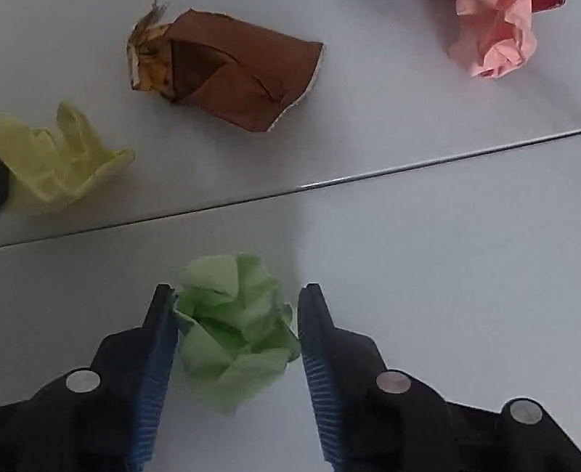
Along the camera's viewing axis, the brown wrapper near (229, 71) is 0.134 meters out.
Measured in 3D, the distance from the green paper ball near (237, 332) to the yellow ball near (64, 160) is 0.086 meters.
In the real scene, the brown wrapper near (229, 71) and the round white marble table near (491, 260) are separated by 0.107 meters, point to point.
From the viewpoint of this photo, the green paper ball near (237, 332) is 0.113 meters away.
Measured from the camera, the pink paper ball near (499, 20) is 0.131 meters away.
